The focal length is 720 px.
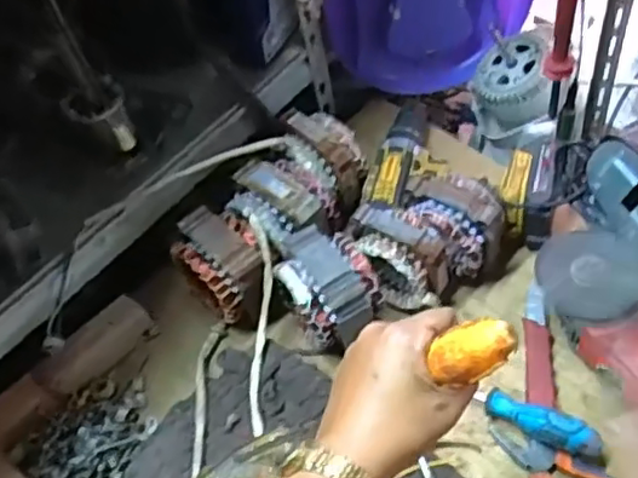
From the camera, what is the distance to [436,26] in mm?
922

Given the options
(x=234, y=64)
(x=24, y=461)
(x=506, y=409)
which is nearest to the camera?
(x=506, y=409)

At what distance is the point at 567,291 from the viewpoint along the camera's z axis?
0.662 m

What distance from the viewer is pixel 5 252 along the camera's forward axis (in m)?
0.710

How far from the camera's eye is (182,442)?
69.1 centimetres

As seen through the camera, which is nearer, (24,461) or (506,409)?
(506,409)

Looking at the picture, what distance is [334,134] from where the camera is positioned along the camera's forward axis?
0.800 meters

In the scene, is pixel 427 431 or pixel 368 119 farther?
pixel 368 119

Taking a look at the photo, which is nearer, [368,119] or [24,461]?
[24,461]

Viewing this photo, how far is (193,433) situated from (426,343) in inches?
14.34

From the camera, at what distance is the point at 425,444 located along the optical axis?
1.300 feet

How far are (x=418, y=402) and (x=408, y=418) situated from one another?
0.034 feet

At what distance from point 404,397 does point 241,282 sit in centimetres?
36.0

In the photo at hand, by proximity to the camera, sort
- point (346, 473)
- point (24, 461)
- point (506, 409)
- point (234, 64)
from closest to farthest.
point (346, 473) → point (506, 409) → point (24, 461) → point (234, 64)

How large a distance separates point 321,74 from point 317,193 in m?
0.240

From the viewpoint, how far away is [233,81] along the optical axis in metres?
0.856

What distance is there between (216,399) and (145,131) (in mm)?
311

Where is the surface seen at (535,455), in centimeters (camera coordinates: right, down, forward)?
(20.0, 19.9, 63.0)

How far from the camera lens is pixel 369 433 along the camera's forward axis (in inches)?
15.28

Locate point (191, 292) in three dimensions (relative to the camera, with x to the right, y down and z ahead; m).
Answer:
(-0.139, 0.063, 0.840)

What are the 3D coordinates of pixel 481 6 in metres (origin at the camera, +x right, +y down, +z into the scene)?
(0.217, -0.304, 0.939)

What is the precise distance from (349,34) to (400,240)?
13.02 inches

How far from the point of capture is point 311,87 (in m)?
0.950
